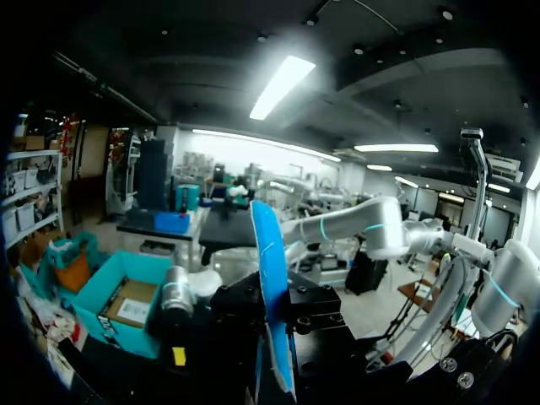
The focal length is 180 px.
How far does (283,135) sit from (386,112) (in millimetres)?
3716

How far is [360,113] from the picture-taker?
3.449 m

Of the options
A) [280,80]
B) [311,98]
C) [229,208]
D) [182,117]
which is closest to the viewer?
[280,80]

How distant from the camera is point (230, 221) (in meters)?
1.861

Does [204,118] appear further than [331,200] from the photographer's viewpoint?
Yes

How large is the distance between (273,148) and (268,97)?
4.023 meters

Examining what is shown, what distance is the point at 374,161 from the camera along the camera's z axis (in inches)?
231.95

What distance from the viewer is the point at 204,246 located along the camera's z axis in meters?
1.277

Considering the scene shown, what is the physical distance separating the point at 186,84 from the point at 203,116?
183.0cm

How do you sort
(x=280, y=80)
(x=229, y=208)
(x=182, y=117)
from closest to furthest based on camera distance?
(x=280, y=80) → (x=229, y=208) → (x=182, y=117)

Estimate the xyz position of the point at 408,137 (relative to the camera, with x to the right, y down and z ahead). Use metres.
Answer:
(3.155, -1.720, 3.196)

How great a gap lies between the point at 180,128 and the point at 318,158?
17.278 ft

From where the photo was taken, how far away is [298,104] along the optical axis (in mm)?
3763

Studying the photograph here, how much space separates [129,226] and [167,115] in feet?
15.374

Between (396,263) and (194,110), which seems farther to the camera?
(194,110)

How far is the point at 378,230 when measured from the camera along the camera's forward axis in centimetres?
43.4

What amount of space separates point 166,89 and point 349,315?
5840 mm

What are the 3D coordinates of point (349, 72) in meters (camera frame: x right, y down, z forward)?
(1.100, -2.092, 1.977)

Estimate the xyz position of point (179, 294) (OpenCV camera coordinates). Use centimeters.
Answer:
(-27.3, 23.6, 39.8)

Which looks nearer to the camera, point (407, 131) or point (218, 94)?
point (407, 131)

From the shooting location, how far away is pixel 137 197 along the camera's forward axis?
1391mm

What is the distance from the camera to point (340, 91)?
231.4 centimetres

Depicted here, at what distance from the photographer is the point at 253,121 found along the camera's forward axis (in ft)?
17.803
